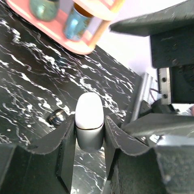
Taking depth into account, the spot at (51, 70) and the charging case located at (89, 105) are 45 centimeters apart.
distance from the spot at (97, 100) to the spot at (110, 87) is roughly 51 centimeters
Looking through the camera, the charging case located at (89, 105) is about 13 centimeters away.
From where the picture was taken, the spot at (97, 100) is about 13 centimeters away.
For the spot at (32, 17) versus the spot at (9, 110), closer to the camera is the spot at (9, 110).
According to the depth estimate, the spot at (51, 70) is 54 centimeters from the camera.
